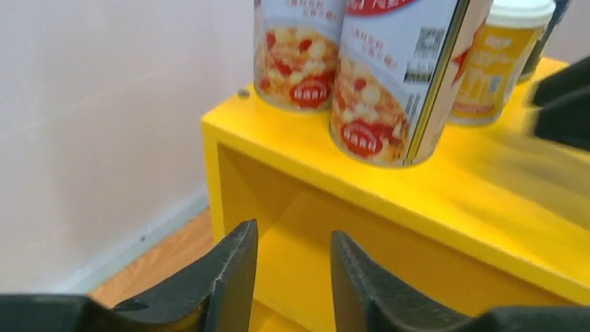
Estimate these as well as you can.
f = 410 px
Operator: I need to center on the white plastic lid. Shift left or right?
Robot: right
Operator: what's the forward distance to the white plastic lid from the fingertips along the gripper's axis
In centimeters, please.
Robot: 12.6
